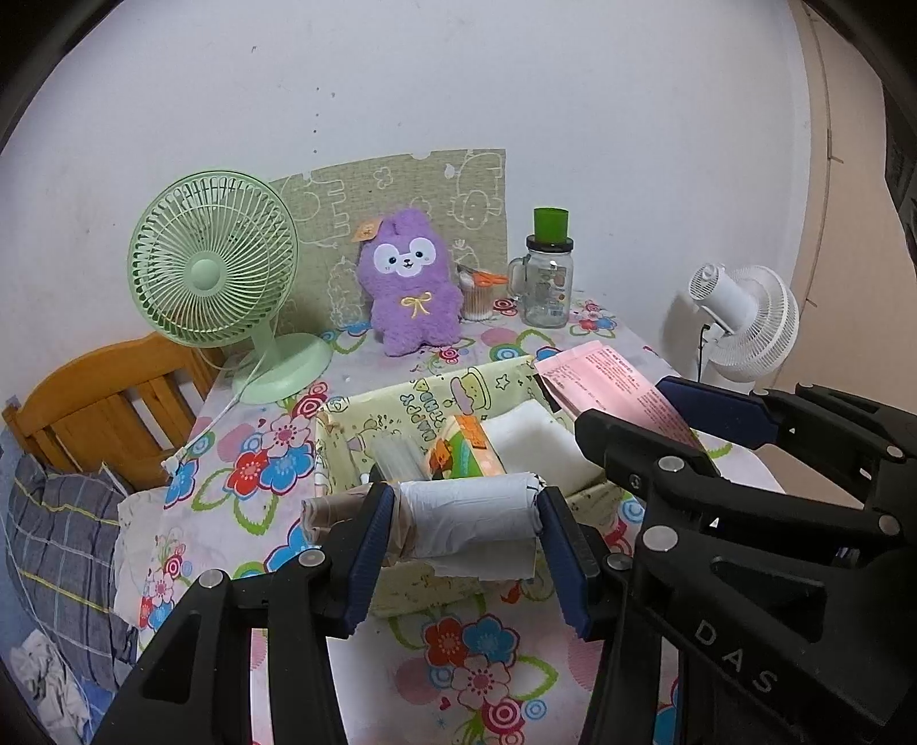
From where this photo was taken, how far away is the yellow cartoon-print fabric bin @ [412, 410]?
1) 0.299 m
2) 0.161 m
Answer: 1)
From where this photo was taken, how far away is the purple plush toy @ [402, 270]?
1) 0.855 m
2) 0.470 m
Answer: 2)
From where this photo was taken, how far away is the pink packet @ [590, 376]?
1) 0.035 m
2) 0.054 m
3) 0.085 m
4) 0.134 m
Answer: 4)
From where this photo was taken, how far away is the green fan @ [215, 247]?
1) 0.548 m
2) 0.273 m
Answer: 2)
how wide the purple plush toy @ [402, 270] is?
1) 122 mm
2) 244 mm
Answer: 1)
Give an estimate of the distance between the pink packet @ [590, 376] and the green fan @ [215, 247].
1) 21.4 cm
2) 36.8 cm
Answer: 2)
